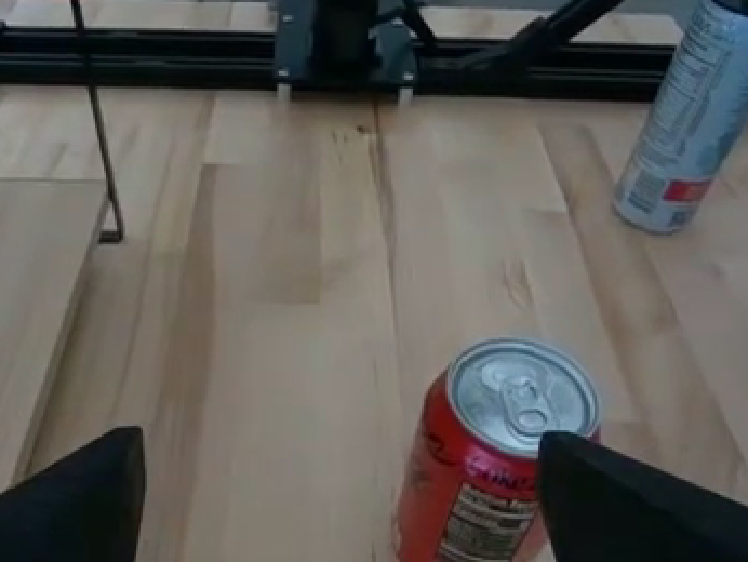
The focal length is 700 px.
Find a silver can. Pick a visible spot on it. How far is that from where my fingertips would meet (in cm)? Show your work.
Where the fingertips would meet: pixel (362, 471), depth ≈ 11.0 cm
Silver can: pixel (746, 20), depth ≈ 39.2 cm
Ahead = object depth - fingertip depth = 39.2 - 11.0 = 28.2 cm
Right of the fingertips ≈ 24.4 cm
Down from the fingertips ≈ -20.5 cm
Straight-line distance = √(ahead² + right² + down²) = √(28.2² + 24.4² + (-20.5)²) = 42.6 cm
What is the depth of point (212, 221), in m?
0.503
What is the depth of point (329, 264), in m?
0.475
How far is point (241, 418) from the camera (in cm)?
39.0
